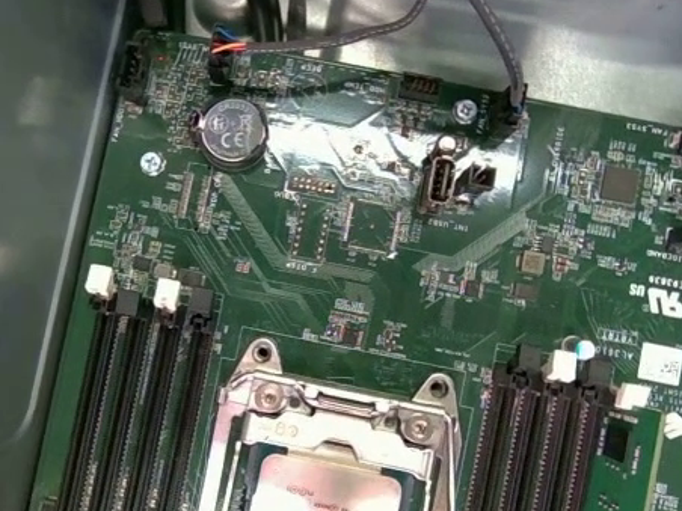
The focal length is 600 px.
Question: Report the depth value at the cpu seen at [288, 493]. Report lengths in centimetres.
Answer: Around 17.1 centimetres.

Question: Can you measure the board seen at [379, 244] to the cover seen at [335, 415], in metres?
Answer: That's roughly 0.054 metres.

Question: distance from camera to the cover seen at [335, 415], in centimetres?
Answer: I'd estimate 17.7 centimetres.

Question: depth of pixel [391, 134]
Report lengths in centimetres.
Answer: Around 19.4 centimetres.

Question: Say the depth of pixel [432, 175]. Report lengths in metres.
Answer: It's roughly 0.180 metres from the lens.

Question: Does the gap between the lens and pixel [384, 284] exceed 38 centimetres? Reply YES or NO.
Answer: NO

